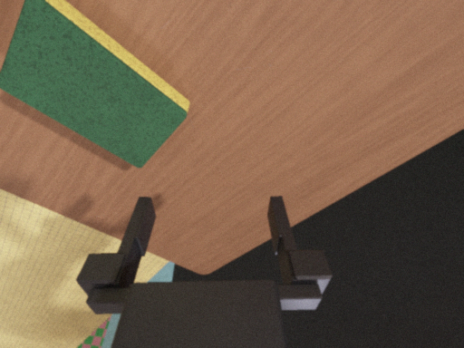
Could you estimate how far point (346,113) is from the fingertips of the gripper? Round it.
16 cm
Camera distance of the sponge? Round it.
16 cm
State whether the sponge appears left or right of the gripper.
left
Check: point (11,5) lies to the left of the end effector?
yep
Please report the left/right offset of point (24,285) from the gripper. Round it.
left: 33 cm
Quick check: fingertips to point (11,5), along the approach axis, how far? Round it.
10 cm
